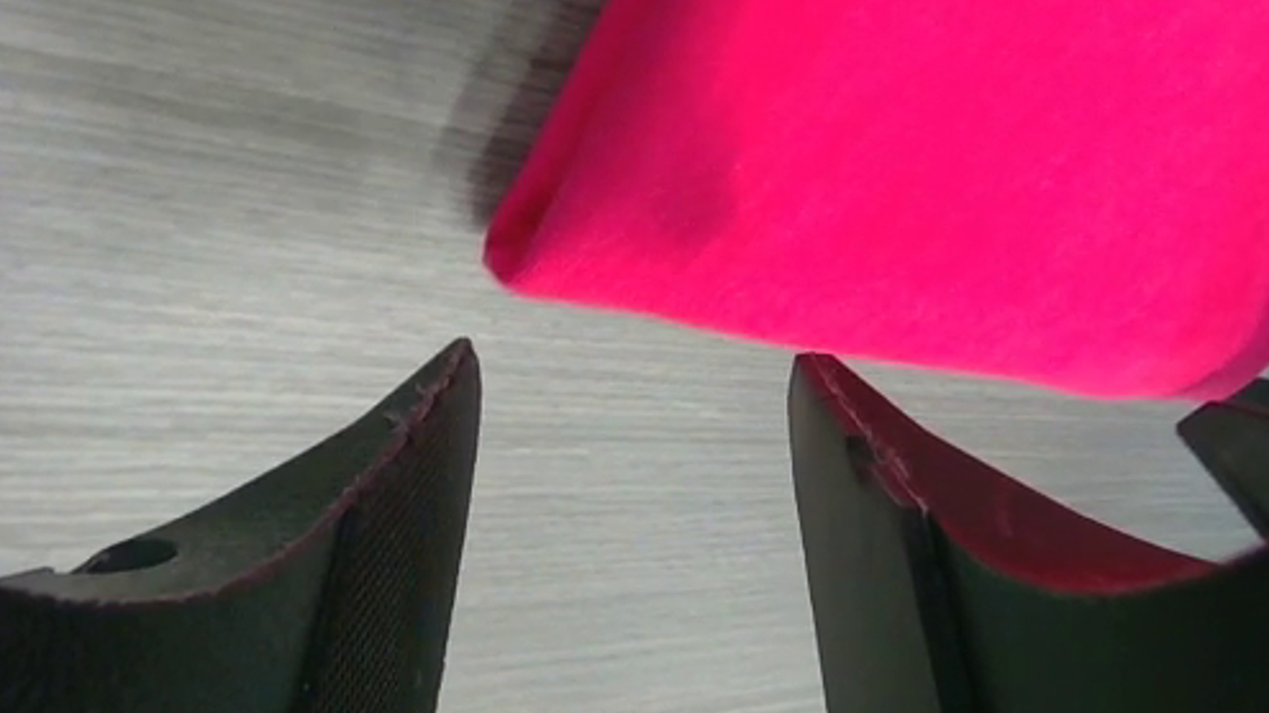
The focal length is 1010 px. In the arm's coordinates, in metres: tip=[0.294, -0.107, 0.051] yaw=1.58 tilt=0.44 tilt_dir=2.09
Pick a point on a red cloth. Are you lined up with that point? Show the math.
Red cloth: at (1034, 39)
Spot straight below the gripper: (588, 265)
Offset right in the image ≈ 0.082 m
Offset up in the image ≈ 0.026 m
Image right, in the arm's axes = (cos(yaw), sin(yaw)) = (cos(1.58), sin(1.58)) = (-0.009, 1.000)
Image up, in the arm's axes = (-sin(yaw), cos(yaw)) = (-1.000, -0.009)
Move = offset right * image right + offset up * image up = 0.082 * (-0.009, 1.000) + 0.026 * (-1.000, -0.009) = (-0.027, 0.082) m
Target = tip + move = (0.294, -0.107) + (-0.027, 0.082) = (0.267, -0.025) m
Length of the move = sqrt((-0.027)^2 + 0.082^2) = 0.086 m
Lined up (within 0.02 m)? 0.086 >= 0.02, so no
